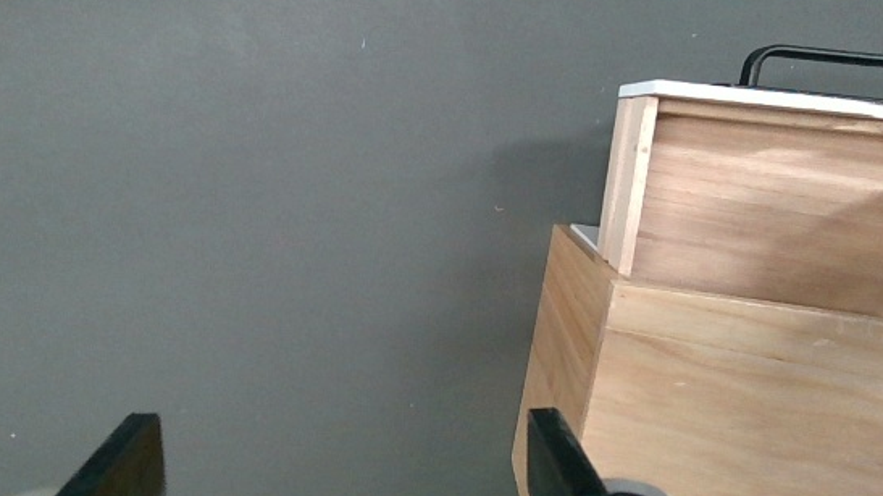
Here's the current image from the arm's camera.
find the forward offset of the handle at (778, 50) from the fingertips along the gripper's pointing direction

10.7 inches

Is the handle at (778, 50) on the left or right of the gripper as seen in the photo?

right

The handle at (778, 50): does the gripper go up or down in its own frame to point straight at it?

up

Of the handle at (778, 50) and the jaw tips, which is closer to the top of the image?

the handle at (778, 50)

